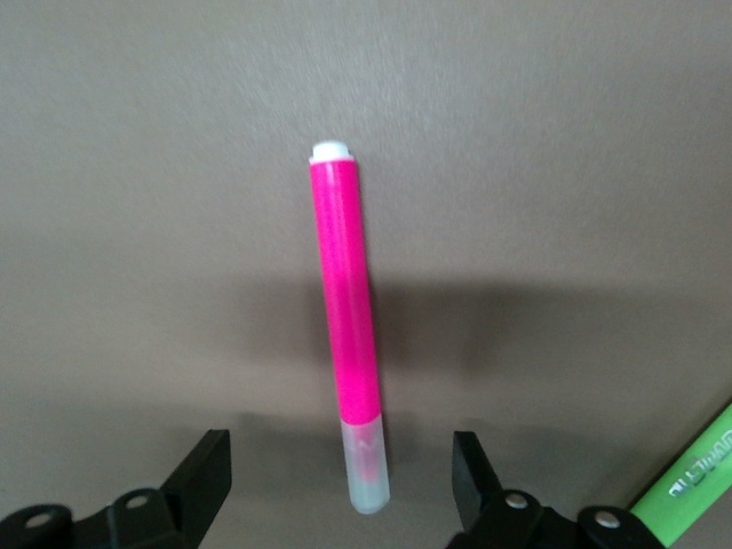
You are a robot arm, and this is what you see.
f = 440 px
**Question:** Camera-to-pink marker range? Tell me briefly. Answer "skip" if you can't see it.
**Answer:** Estimated at 5.9 inches.

